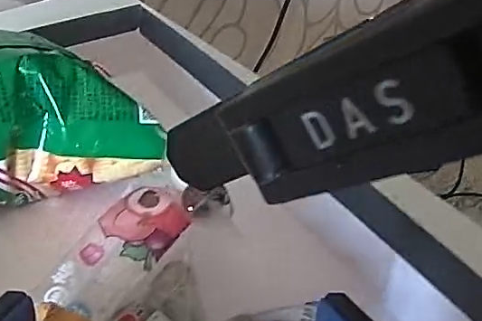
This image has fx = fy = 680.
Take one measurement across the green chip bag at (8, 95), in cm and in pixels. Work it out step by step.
True size ≈ 7.1 cm
Edges: (8, 204), (9, 32)
Size in the image = √((9 − 8)² + (204 − 32)²) = 172 px
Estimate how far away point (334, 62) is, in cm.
8.7
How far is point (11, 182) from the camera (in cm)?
26.5
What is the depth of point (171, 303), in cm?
20.7
